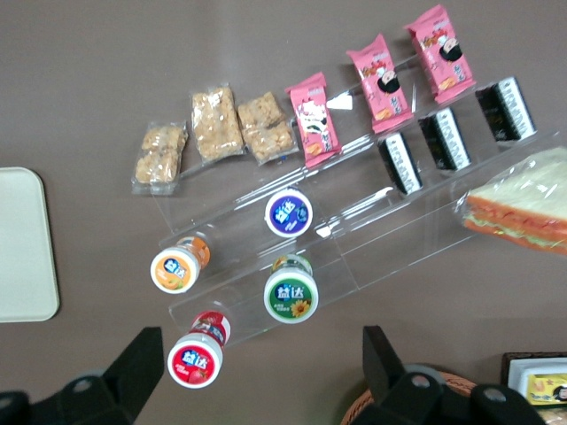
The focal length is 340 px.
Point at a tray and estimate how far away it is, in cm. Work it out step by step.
Location: (22, 257)
Endpoints: (30, 170), (30, 321)
Size in pixels = 321 − 170 = 151 px
Actual size ≈ 26.7 cm
Distance = focal length × actual size / size in pixels = 340 × 26.7 / 151 = 60.1 cm
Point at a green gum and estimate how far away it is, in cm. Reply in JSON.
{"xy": [290, 297], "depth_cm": 34.2}
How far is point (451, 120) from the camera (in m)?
0.40
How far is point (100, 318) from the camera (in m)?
0.60
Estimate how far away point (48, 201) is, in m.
0.57
